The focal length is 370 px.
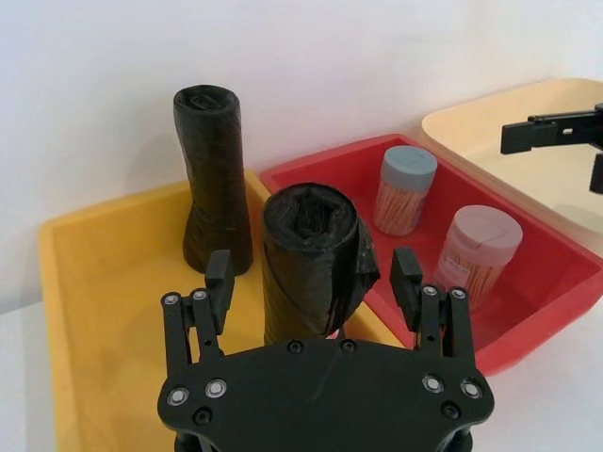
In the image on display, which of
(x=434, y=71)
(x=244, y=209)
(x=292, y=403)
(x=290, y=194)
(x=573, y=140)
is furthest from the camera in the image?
(x=434, y=71)

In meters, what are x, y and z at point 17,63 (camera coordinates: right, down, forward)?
(-0.175, -0.101, 0.226)

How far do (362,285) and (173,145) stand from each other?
223mm

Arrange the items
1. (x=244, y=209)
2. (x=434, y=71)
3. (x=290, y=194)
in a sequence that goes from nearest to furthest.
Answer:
1. (x=290, y=194)
2. (x=244, y=209)
3. (x=434, y=71)

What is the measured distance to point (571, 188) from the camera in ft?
1.595

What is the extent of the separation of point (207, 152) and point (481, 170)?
254 mm

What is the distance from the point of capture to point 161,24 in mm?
251

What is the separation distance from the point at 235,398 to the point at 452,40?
44.9cm

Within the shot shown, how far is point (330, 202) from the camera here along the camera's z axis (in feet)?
0.548

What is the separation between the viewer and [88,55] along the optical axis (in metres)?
0.240

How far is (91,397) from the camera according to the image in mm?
227

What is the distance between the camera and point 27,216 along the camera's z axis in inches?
11.32

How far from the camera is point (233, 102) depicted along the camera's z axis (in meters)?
0.254

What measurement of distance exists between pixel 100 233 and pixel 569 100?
65.7cm

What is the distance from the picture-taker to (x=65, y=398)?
0.192 meters

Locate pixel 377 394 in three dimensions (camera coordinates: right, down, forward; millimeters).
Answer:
(21, 46, 103)

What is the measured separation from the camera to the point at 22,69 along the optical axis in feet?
0.751

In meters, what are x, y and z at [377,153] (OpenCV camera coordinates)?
(0.086, -0.083, 0.419)

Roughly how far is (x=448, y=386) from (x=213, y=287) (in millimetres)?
97

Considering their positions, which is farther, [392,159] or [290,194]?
[392,159]

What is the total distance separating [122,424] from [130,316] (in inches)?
3.32

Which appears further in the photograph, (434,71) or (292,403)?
(434,71)

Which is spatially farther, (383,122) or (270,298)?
(383,122)
